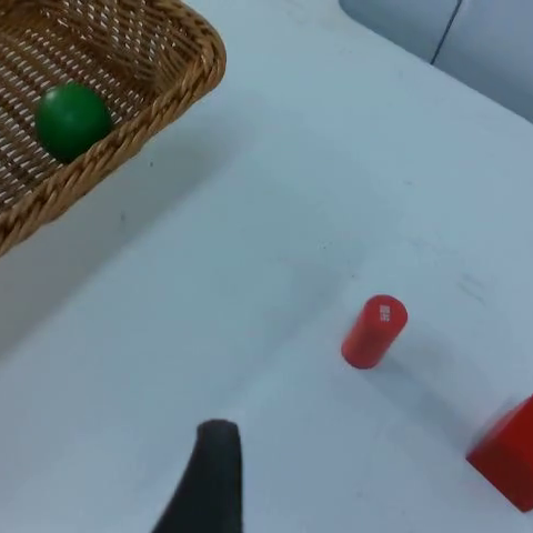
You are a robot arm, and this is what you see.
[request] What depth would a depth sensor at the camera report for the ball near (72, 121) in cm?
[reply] 45.7 cm
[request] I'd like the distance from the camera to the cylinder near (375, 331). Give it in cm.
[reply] 44.7 cm
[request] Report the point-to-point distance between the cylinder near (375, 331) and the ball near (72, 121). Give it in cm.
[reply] 24.6 cm
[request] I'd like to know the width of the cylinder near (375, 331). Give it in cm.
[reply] 2.7 cm
